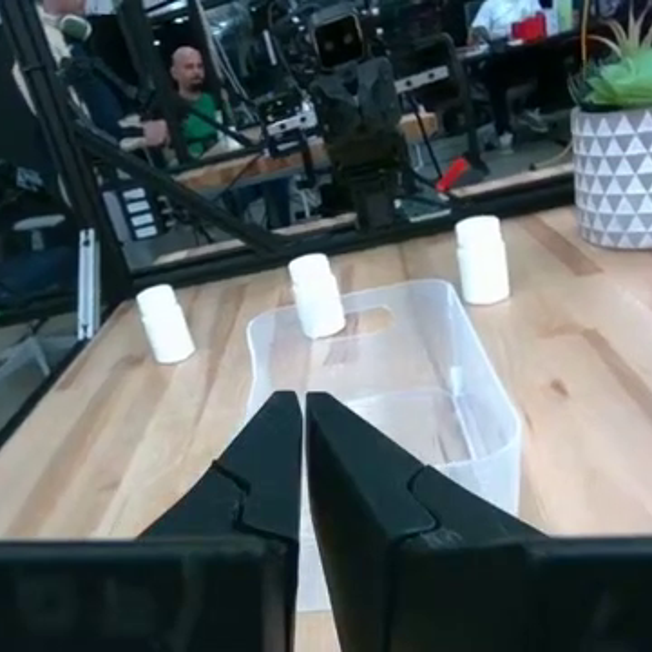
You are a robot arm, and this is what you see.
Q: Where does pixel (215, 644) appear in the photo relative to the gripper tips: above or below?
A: Below.
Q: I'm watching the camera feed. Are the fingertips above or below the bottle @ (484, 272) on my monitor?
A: Below.
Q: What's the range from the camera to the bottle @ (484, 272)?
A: 0.51 m.
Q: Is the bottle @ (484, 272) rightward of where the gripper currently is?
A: Yes.
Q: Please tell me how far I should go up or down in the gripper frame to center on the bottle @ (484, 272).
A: Down: 0.08 m.
